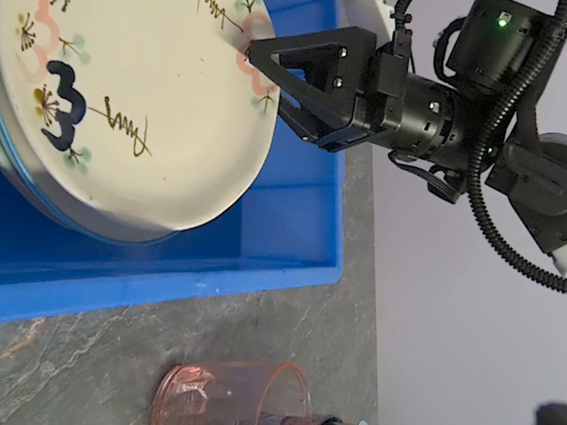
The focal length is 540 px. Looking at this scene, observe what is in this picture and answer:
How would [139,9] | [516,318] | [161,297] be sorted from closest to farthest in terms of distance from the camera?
[161,297]
[139,9]
[516,318]

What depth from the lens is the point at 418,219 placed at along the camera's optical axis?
0.835m

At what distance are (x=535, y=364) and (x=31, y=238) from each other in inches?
26.78

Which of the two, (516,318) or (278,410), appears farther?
(516,318)

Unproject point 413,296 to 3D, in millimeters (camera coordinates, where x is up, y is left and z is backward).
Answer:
(-108, -187, -833)

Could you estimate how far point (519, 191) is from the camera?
0.383m

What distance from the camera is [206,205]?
0.360 m

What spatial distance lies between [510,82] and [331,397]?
432 mm

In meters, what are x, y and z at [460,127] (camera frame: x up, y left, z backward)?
(0.060, -0.127, -0.397)

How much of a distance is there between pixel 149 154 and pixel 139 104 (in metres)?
0.030

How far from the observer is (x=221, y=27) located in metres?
0.371

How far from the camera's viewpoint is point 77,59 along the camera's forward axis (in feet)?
0.952

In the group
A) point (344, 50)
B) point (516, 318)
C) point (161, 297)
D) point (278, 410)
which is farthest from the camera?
point (516, 318)

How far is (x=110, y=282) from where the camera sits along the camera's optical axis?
0.236 m

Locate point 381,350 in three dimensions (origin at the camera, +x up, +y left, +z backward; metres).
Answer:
(-0.183, -0.141, -0.847)

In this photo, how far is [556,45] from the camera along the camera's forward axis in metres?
0.378

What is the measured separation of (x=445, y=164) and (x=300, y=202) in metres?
0.127

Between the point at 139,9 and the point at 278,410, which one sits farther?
the point at 278,410

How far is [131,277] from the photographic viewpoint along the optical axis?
24.9 centimetres

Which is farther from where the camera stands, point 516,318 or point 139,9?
point 516,318

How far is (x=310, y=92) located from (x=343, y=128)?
3.4 centimetres

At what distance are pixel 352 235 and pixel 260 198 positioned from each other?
302 millimetres

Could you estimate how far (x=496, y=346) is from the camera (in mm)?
786
